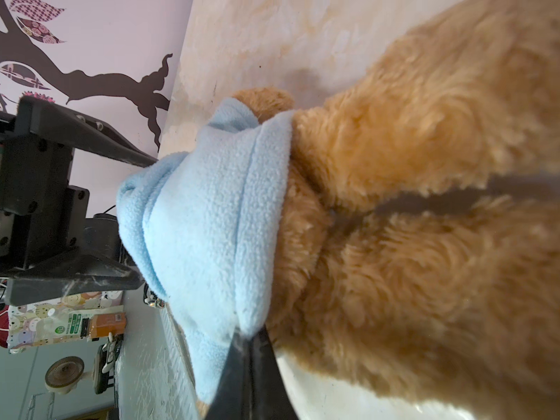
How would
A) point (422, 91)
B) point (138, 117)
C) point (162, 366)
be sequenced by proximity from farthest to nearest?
point (138, 117)
point (162, 366)
point (422, 91)

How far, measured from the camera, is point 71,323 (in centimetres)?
62.0

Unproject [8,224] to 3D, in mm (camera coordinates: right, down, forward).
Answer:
(-185, 10, 138)

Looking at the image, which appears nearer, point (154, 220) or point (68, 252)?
point (154, 220)

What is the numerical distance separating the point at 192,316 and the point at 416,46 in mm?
123

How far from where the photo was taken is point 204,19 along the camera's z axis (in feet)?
1.417

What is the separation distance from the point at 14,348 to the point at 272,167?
98.1 cm

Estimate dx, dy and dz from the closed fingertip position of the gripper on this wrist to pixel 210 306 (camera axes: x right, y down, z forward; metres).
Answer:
(-0.013, -0.012, -0.007)

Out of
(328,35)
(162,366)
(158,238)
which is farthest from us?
(162,366)

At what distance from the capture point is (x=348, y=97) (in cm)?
9.1

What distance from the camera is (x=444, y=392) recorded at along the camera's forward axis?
86mm

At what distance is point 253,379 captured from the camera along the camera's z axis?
68 millimetres

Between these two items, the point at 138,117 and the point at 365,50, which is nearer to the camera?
the point at 365,50

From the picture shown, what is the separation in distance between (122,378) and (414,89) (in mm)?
817

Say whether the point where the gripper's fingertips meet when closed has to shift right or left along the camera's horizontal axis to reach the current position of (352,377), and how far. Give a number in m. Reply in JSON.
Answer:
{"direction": "right", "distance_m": 0.040}

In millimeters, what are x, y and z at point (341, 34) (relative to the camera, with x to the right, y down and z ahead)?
(46, -126, 182)

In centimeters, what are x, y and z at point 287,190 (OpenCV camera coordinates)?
(0.2, -0.7, 9.0)

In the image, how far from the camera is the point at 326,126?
0.093 meters

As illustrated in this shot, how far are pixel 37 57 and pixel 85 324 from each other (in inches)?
23.88

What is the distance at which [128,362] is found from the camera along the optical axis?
557 millimetres

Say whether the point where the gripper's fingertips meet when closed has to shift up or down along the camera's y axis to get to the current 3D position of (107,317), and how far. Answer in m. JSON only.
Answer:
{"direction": "down", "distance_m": 0.232}

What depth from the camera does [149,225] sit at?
0.344 feet

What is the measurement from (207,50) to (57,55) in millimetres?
375

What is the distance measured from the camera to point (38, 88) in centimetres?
45.5

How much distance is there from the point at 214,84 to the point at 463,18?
357 millimetres

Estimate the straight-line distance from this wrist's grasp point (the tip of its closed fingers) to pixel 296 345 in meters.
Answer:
0.022

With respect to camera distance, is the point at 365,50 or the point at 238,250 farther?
the point at 365,50
